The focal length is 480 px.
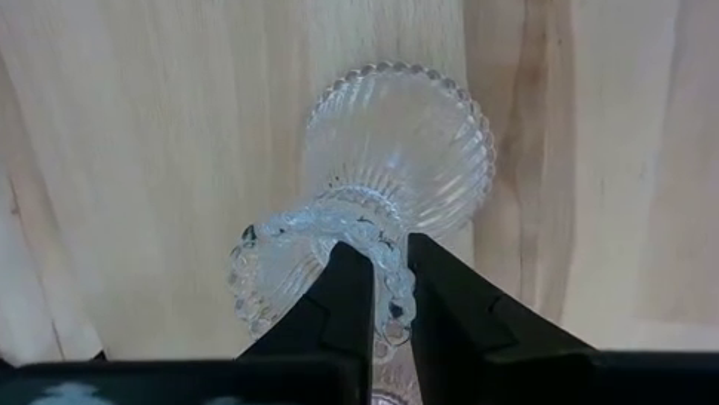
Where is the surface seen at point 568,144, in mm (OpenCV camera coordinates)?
(88, -25, 205)

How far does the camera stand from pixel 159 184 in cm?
21.3

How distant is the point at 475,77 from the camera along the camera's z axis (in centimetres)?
20.4

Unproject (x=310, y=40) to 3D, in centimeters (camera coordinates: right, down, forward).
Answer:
(-1.8, -5.8, 17.2)

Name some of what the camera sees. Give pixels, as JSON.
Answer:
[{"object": "clear ribbed glass candle holder", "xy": [390, 157]}]

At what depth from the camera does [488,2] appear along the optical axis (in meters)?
0.191

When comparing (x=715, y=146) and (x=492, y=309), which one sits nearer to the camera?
(x=492, y=309)

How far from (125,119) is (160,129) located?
0.018 metres

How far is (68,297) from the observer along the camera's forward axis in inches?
12.57

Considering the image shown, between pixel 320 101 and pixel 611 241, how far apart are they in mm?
143

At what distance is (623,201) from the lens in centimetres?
20.9

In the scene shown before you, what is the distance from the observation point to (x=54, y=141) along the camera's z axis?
217 millimetres

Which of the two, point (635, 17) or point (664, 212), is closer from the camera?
point (635, 17)

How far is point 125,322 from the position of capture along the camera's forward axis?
0.251 meters

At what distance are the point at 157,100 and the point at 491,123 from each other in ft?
0.465

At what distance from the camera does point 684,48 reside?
7.16 inches

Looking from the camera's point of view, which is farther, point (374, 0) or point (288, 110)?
point (288, 110)

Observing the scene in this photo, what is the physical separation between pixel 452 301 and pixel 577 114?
0.509 ft
